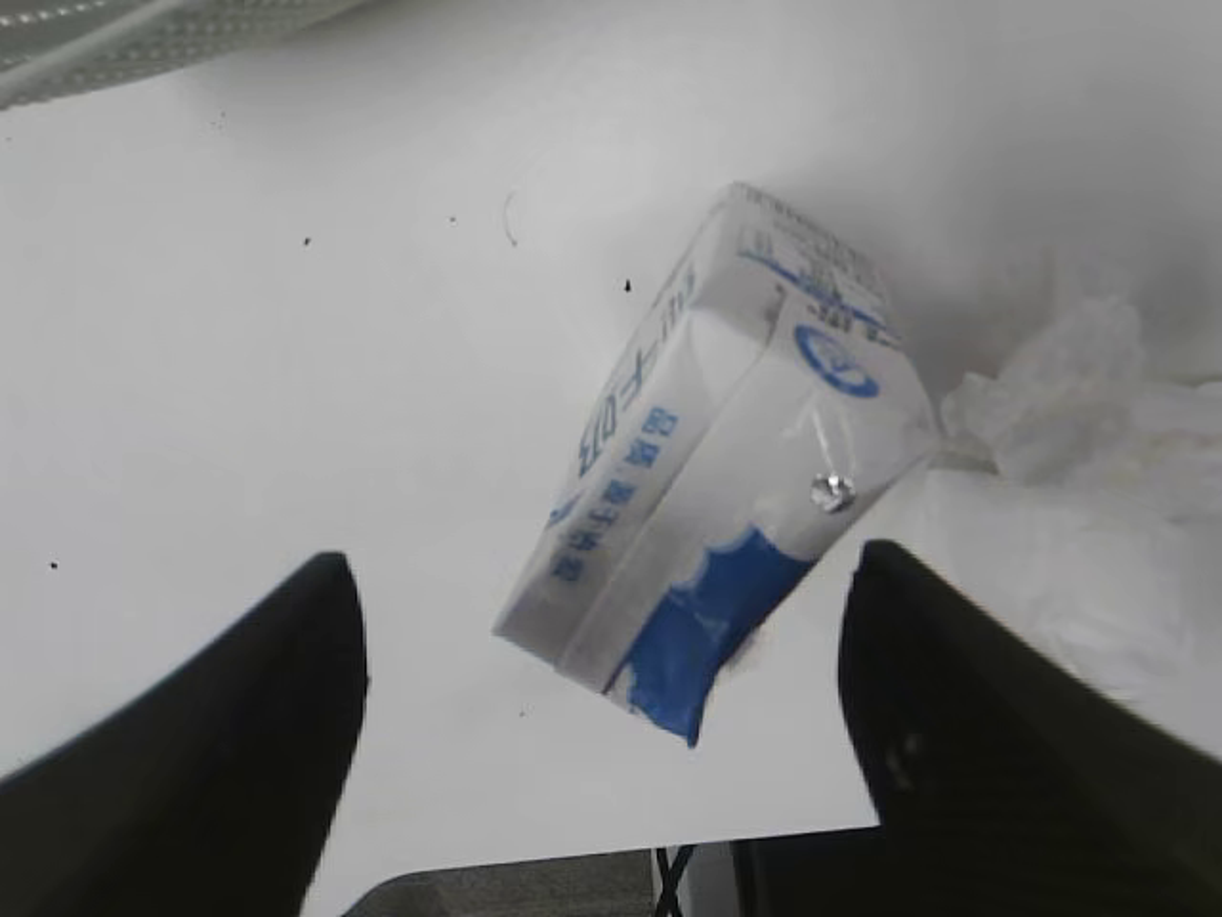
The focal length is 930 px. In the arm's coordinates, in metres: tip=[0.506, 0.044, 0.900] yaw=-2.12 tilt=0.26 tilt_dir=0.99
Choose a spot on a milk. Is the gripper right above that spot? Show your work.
Milk: pixel (728, 459)
Going straight down, the gripper lands at: (633, 552)
Error right in the picture ≈ 0.013 m
Error up in the picture ≈ 0.017 m
Picture right, in the arm's axes = (cos(yaw), sin(yaw)) = (cos(-2.12), sin(-2.12)) = (-0.522, -0.853)
Picture up, in the arm's axes = (-sin(yaw), cos(yaw)) = (0.853, -0.522)
Move = error right × picture right + error up × picture up = 0.013 × (-0.522, -0.853) + 0.017 × (0.853, -0.522) = (0.008, -0.020) m
New position = tip + move = (0.506, 0.044) + (0.008, -0.020) = (0.514, 0.024) m
Length of the move = √(0.008² + (-0.020)²) = 0.022 m
Lined up (within 0.02 m)? 0.022 ≥ 0.02, so no
